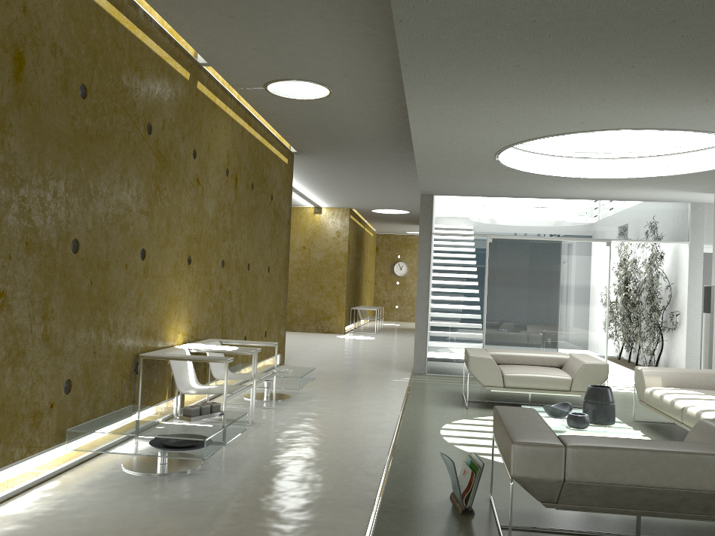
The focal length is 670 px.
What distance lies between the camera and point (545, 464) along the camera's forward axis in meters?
3.10

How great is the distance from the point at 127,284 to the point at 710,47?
164 inches

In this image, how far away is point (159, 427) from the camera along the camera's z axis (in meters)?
4.35

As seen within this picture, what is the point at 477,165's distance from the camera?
760 cm

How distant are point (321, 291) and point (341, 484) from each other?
43.4 feet

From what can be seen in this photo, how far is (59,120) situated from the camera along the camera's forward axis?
4071mm

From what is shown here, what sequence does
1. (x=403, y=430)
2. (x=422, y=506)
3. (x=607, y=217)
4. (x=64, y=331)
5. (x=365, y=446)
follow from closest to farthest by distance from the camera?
(x=422, y=506), (x=64, y=331), (x=365, y=446), (x=403, y=430), (x=607, y=217)

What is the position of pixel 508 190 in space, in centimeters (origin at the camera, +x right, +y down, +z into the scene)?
(210, -109, 928)

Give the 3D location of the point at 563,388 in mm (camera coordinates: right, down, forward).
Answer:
(2194, 1277, 7070)

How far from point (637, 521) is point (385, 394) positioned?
4.52 m

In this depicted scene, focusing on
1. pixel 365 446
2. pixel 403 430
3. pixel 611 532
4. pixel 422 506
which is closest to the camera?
pixel 611 532

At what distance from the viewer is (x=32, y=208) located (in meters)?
3.84

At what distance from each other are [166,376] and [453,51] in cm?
368

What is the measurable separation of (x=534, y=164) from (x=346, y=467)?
4.65 metres

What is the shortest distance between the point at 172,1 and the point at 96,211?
167 cm

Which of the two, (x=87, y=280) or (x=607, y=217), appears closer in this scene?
(x=87, y=280)

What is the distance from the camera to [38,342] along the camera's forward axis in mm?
3942

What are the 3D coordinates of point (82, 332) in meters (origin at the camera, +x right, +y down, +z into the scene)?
(-1.82, 0.43, 4.44)

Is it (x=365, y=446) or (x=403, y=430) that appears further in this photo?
(x=403, y=430)

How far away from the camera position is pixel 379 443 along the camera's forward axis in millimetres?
5421

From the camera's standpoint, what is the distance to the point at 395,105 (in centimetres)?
742

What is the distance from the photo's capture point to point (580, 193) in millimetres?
9327

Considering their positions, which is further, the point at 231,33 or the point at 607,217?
the point at 607,217
